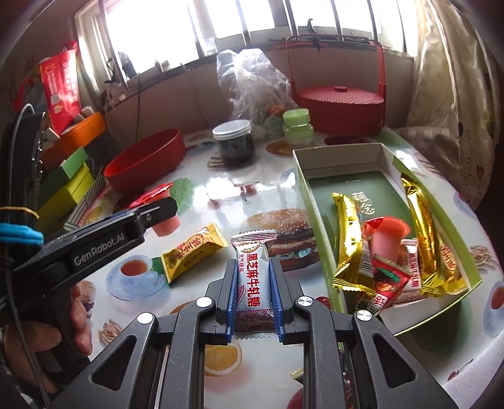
For my lab report, what is the width of the yellow packet near [205, 242]?
=> Approx. 26 millimetres.
Give me the direct distance from the green box near [345, 169] to the yellow packet near [205, 242].
=> Approx. 219 millimetres.
Of the yellow packet near [205, 242] and the pink jelly cup near [386, 232], which lies nearer to the camera?
=> The pink jelly cup.
